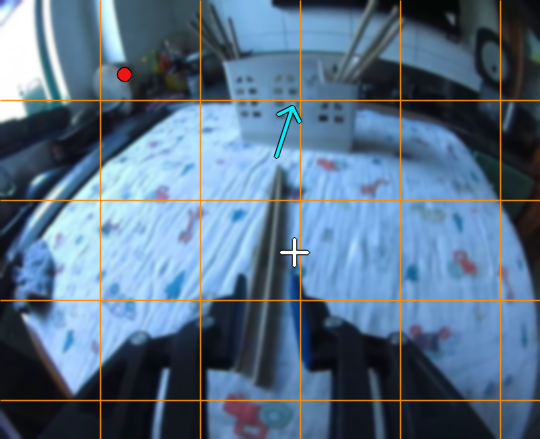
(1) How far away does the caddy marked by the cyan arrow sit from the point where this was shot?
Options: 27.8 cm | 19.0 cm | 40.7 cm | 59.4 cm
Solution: 27.8 cm
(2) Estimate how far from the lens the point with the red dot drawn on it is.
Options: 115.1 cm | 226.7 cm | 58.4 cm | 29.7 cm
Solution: 58.4 cm
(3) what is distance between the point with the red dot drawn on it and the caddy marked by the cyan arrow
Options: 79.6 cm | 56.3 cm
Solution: 79.6 cm
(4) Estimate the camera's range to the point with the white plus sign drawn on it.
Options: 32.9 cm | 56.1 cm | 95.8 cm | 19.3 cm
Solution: 19.3 cm
